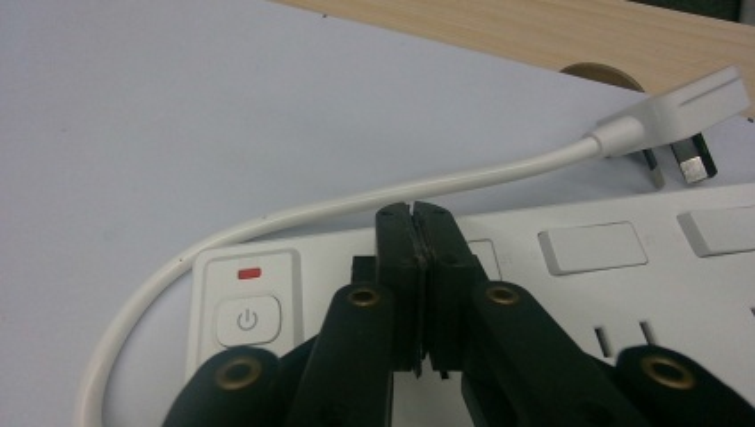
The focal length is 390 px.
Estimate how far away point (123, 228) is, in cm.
15.2
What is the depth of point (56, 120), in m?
0.18
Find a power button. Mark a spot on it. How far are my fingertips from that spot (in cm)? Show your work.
Where the fingertips would meet: at (407, 235), depth ≈ 11.2 cm
Power button: at (248, 324), depth ≈ 10.8 cm
Forward = object depth - fingertip depth = 10.8 - 11.2 = -0.4 cm
Right of the fingertips ≈ -4.5 cm
Down from the fingertips ≈ 2.5 cm
Straight-line distance = √(forward² + right² + down²) = √((-0.4)² + (-4.5)² + 2.5²) = 5.2 cm
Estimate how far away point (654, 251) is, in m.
0.11
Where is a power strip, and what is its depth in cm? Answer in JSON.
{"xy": [633, 264], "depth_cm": 11.2}
